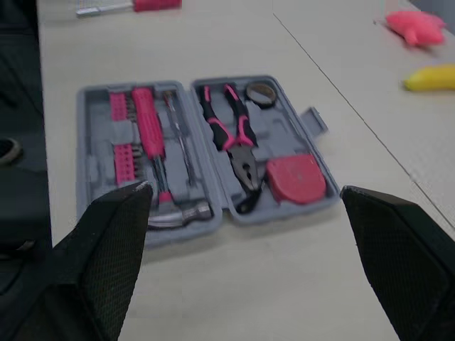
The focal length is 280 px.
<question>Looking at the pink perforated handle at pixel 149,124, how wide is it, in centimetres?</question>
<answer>Approximately 2.2 centimetres</answer>
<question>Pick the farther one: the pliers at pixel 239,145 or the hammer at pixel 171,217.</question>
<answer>The pliers</answer>
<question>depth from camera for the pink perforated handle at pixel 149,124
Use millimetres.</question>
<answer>Approximately 294 millimetres</answer>
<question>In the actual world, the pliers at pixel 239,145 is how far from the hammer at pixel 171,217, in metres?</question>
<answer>Approximately 0.112 metres</answer>
